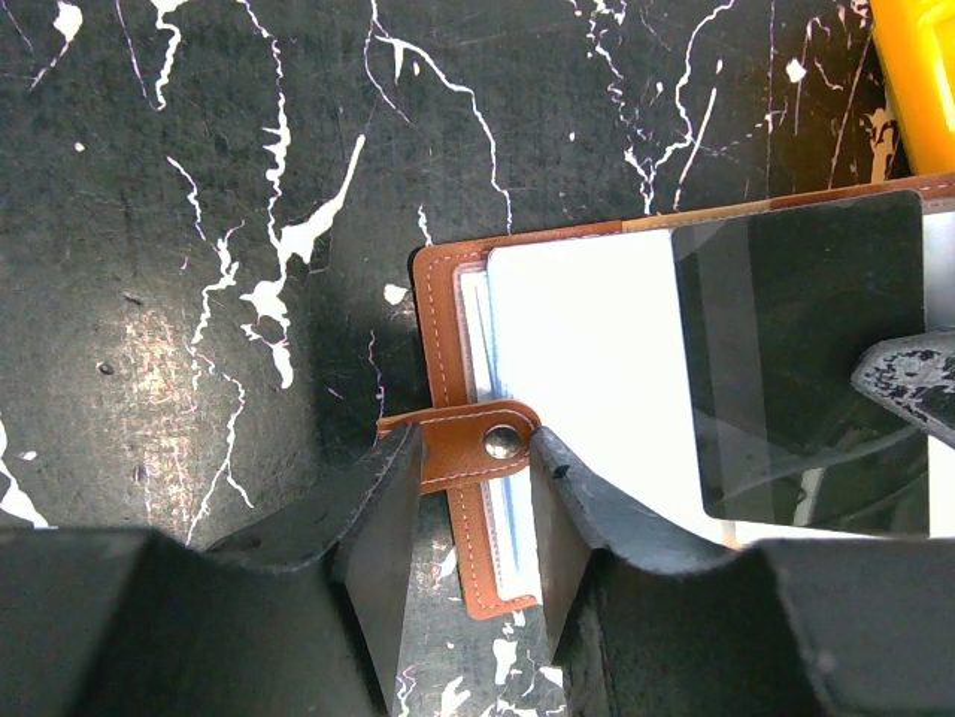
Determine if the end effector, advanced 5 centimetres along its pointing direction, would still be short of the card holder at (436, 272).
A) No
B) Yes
A)
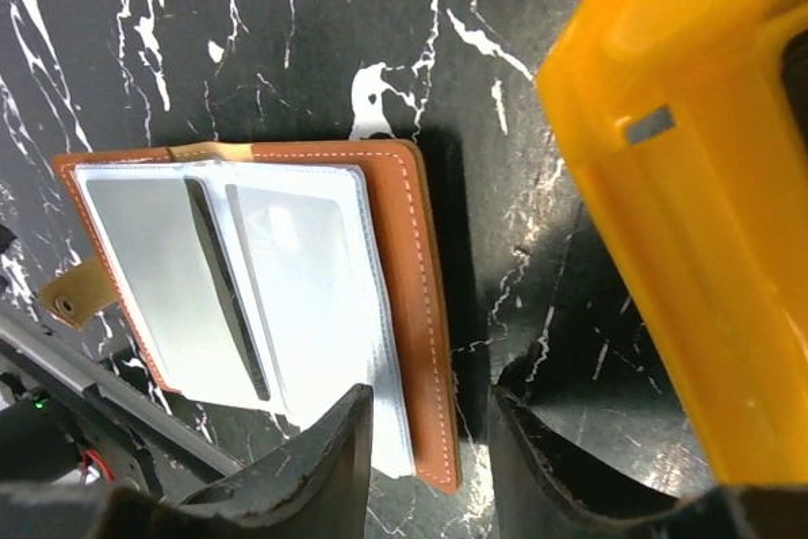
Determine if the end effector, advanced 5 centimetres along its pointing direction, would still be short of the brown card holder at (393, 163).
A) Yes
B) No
B)
